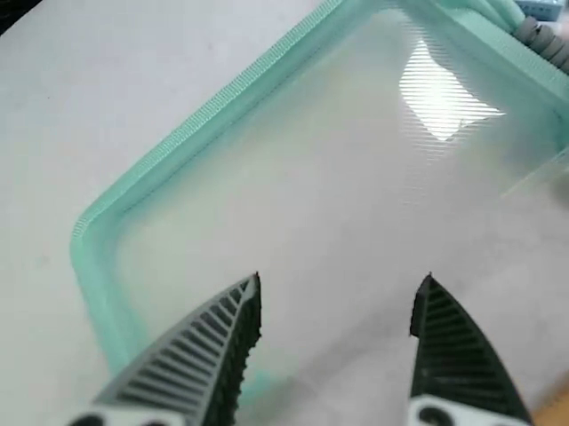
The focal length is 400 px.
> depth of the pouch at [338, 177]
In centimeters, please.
19.3
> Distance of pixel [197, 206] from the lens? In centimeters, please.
21.3
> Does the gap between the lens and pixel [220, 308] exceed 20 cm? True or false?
false
